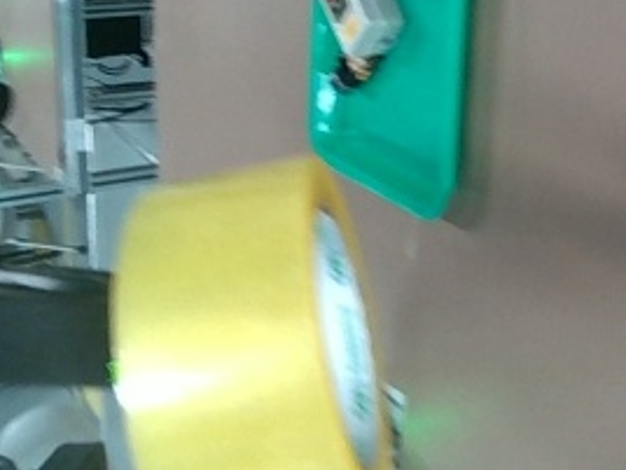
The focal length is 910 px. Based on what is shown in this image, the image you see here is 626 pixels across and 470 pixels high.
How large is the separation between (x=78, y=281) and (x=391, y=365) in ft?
2.522

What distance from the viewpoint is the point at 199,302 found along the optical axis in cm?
26.9

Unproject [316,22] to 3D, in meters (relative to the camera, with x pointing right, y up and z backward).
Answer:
(0.005, 0.244, -1.028)

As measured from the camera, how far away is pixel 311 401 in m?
0.259

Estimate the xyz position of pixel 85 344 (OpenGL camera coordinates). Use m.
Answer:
(-0.078, -0.037, -0.336)

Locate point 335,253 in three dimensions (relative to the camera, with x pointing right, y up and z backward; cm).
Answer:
(0.8, -0.5, -28.8)

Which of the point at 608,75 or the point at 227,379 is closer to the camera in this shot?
the point at 227,379

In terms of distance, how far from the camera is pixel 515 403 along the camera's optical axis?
87.7cm

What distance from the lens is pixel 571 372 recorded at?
79.5 centimetres

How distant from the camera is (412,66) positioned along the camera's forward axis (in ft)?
3.001

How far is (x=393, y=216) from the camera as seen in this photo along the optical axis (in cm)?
101.0

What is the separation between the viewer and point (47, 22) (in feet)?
7.296

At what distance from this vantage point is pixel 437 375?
38.82 inches

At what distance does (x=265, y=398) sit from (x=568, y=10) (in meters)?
0.552

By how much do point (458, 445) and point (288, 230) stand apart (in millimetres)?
757

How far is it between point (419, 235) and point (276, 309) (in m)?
0.718

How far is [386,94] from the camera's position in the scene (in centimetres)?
96.5

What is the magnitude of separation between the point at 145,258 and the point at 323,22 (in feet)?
2.539

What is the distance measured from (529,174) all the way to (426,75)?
0.167 metres
